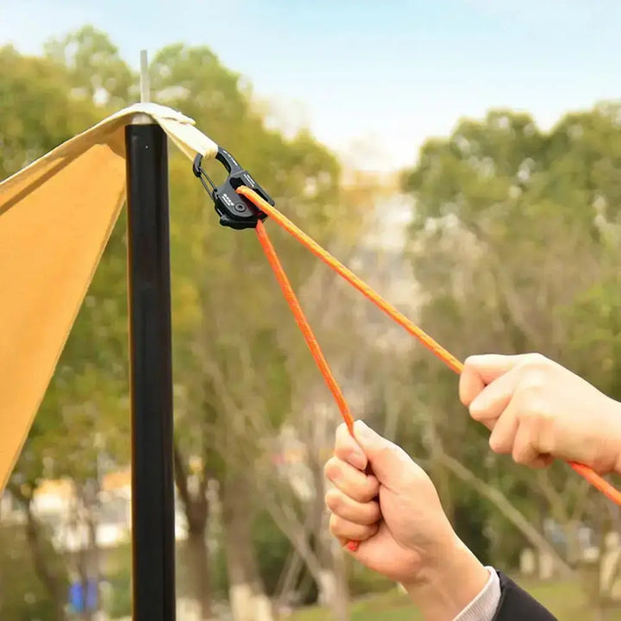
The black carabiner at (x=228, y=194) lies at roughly 85.9 centimetres from the camera.
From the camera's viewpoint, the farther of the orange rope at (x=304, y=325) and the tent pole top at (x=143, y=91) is the tent pole top.
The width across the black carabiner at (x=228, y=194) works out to 3.2 centimetres.
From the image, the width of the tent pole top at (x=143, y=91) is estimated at 0.7 centimetres.
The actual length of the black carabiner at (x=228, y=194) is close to 6.2 centimetres.
